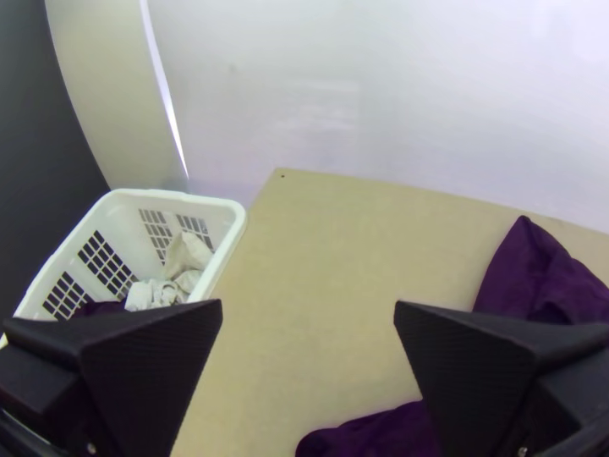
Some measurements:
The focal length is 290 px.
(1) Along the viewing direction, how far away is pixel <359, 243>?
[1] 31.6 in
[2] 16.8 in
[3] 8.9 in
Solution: 2
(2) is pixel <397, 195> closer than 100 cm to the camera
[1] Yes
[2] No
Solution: 1
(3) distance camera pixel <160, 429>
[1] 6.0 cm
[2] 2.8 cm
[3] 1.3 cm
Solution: 1
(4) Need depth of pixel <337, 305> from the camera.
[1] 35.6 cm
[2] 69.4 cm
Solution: 1
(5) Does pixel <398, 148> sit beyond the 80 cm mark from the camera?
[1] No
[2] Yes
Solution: 1
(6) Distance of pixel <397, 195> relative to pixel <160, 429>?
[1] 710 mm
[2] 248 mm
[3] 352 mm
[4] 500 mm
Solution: 4
